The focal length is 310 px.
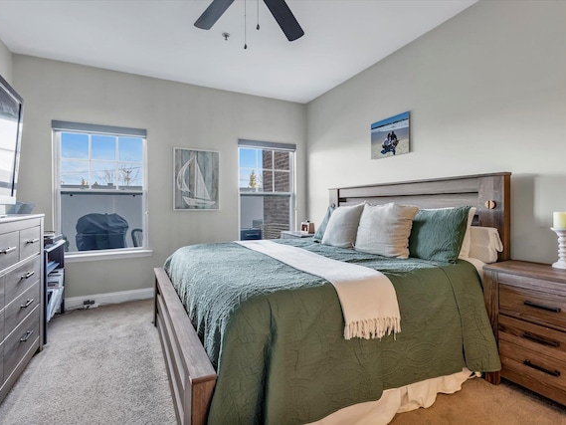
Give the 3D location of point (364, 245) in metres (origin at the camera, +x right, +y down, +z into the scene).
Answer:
(0.66, 0.27, 2.49)

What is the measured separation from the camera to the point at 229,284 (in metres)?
1.53

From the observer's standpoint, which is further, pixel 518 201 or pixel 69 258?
pixel 69 258

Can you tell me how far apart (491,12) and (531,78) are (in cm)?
64

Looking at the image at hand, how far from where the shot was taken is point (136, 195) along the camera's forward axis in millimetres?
3699

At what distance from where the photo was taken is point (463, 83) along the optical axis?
259 cm

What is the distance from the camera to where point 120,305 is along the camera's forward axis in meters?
3.45

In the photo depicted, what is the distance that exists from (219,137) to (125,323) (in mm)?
2456

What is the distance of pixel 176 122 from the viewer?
3.81 meters

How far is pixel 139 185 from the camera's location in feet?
12.1

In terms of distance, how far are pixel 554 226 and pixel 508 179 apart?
18.5 inches

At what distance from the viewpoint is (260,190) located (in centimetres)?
446

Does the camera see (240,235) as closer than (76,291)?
No

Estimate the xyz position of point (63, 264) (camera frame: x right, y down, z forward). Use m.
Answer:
(-2.28, 0.54, 3.12)

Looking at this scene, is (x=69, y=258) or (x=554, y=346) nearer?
(x=554, y=346)

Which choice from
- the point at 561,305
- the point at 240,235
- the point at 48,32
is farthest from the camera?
the point at 240,235

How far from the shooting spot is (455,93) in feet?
8.69

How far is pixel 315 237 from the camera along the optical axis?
3265 mm

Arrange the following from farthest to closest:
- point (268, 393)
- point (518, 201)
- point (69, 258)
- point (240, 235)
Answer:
point (240, 235) > point (69, 258) > point (518, 201) > point (268, 393)

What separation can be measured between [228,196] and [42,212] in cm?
205

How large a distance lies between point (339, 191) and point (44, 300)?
312 cm

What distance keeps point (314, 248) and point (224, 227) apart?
178cm

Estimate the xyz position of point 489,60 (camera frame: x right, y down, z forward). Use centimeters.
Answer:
(160, -118, 239)
